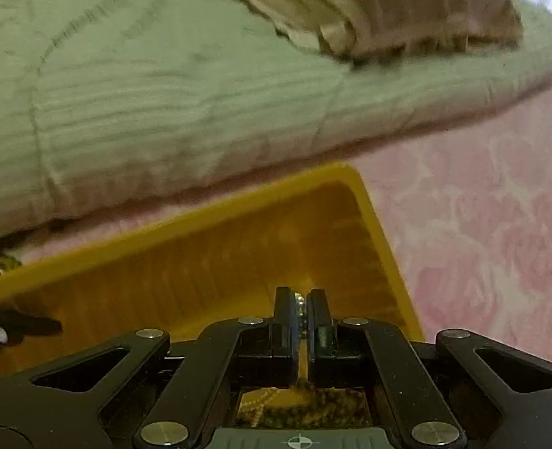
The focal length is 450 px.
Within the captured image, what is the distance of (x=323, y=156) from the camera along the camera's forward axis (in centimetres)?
53.4

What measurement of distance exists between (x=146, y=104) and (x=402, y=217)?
0.290 meters

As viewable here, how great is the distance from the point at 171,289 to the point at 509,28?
756 millimetres

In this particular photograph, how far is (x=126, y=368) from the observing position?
0.077 m

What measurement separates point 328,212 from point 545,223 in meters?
0.414

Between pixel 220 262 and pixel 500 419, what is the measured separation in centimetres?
23.5

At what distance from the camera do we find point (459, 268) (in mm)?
449

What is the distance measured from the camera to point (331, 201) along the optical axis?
0.282 m

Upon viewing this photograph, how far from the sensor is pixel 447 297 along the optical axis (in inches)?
16.51

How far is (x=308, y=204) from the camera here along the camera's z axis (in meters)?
0.283

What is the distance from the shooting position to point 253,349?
0.094m

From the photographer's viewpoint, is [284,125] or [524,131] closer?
[284,125]

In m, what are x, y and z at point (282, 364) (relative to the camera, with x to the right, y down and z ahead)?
(0.001, 0.028, 0.091)

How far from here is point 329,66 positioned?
19.66 inches

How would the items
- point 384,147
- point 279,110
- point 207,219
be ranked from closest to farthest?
point 207,219, point 279,110, point 384,147

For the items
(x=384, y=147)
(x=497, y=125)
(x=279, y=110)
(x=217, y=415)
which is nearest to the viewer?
(x=217, y=415)

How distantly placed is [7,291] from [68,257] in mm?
35

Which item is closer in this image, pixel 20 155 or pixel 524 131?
pixel 20 155

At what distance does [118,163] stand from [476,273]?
1.199 feet

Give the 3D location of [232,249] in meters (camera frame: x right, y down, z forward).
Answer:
(-0.027, 0.015, 0.285)

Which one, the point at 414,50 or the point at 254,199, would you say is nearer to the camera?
the point at 254,199

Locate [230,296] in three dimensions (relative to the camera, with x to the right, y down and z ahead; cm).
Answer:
(-2.9, 4.6, 29.1)

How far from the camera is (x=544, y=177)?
24.60 inches
